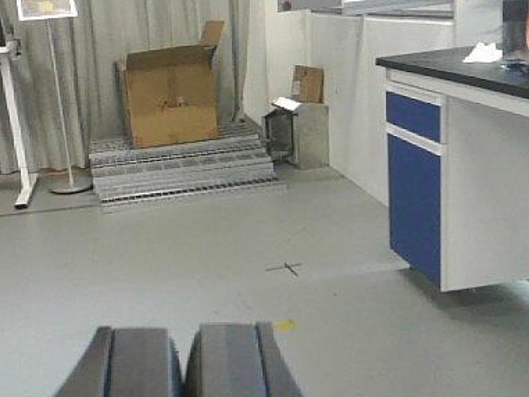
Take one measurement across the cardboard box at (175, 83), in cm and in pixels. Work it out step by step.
True size ≈ 50.0 cm
Endpoints: (124, 83), (214, 83)
Size in the image = 214 - 124 = 90 px
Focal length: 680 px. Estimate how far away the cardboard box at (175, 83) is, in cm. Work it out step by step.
Depth = focal length · true size / size in the image = 680 · 50.0 / 90 = 377.8 cm
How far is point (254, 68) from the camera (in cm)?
439.9
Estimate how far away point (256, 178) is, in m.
3.704
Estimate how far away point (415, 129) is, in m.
2.125
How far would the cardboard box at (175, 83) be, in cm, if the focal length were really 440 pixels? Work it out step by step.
Depth = focal length · true size / size in the image = 440 · 50.0 / 90 = 244.4 cm
